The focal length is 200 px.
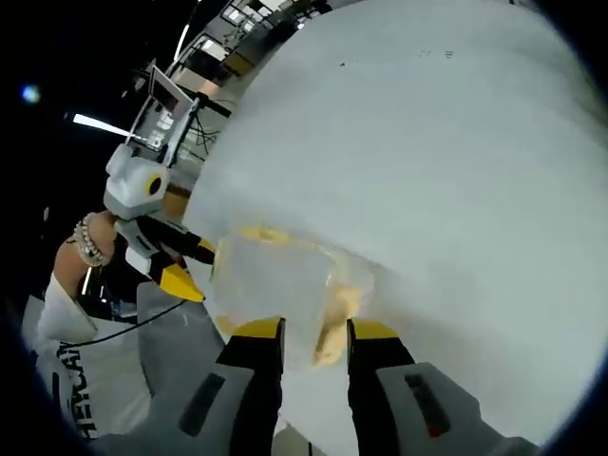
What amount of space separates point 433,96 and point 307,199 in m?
0.218

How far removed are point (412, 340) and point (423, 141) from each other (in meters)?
0.198

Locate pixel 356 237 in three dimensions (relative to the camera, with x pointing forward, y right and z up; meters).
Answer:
(0.203, 0.047, -0.006)

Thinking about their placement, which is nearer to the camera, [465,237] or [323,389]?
[465,237]

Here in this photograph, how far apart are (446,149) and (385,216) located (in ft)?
0.323

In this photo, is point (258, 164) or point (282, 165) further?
point (258, 164)

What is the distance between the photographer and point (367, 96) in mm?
236

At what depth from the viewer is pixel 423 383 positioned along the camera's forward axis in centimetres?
4.5

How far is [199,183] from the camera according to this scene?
0.603m

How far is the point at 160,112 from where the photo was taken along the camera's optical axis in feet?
10.592

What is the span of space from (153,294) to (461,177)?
625 millimetres

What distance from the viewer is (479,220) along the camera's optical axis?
12.9 centimetres

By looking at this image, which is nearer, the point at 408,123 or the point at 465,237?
the point at 465,237

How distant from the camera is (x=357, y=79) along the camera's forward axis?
0.257m

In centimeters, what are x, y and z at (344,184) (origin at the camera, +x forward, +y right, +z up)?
(22.8, 3.9, 5.5)

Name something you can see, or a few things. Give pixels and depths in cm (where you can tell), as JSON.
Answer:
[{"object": "bracelet", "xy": [87, 245]}, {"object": "monitor", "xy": [165, 93], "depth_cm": 49.4}, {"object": "container", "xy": [275, 275], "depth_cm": 26.2}, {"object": "yellow latch", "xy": [337, 318]}]

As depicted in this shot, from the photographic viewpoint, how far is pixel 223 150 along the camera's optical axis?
52.4 centimetres

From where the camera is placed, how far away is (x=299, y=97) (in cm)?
34.3
